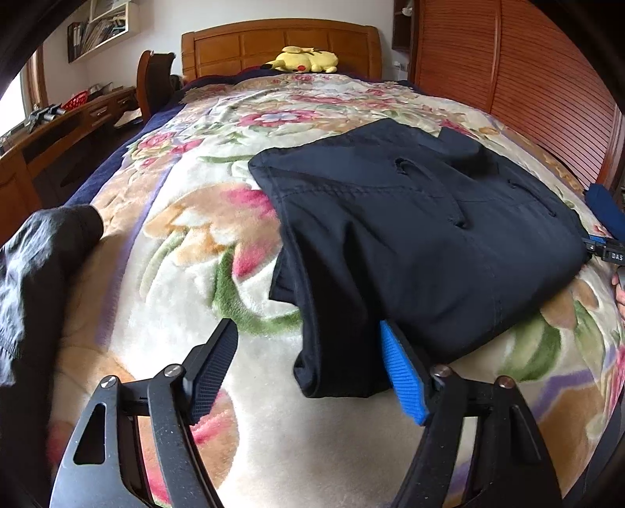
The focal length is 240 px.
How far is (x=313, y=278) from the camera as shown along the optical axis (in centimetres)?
10.4

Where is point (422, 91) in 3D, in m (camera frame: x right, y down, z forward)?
(0.734, -1.078, 1.096)

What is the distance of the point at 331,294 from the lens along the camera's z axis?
0.104 meters

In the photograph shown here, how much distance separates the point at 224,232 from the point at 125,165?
381 millimetres

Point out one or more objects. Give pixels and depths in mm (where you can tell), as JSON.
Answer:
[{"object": "floral blanket", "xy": [203, 219], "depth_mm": 221}, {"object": "yellow plush toy", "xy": [305, 61], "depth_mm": 1072}, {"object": "desk", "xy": [59, 129]}, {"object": "slatted wooden wardrobe", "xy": [539, 78]}, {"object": "wooden headboard", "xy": [281, 43]}]

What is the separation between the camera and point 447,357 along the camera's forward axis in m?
0.107

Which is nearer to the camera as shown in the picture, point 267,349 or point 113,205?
point 267,349

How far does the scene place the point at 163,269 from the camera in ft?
0.578

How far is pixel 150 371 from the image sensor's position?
115 millimetres

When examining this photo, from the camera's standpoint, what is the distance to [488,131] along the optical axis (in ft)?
1.776

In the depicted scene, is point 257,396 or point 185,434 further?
point 257,396

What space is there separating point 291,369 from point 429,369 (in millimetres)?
77

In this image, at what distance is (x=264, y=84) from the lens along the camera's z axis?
99.6cm

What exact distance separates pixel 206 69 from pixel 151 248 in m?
1.628

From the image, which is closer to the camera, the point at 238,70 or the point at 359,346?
the point at 359,346

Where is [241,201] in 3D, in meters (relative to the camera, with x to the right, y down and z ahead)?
(-0.067, -0.064, 0.239)

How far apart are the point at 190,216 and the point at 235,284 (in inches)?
4.28

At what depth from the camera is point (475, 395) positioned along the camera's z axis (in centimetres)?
5.6
